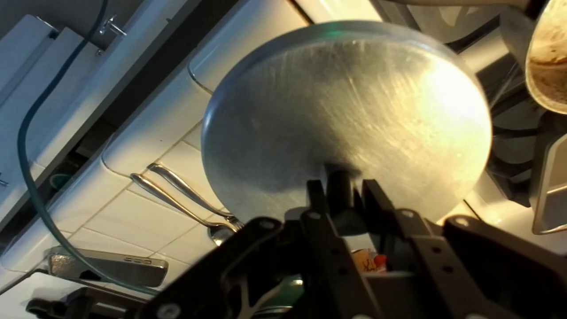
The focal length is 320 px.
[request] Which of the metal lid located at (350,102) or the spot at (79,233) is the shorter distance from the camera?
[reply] metal lid located at (350,102)
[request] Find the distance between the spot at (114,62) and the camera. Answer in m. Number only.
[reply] 0.330
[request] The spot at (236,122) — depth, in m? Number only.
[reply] 0.156
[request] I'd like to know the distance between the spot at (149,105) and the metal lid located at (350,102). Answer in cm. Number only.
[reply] 23.5
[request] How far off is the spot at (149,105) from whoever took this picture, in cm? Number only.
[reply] 31.3
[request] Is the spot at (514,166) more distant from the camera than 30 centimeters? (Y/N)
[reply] Y
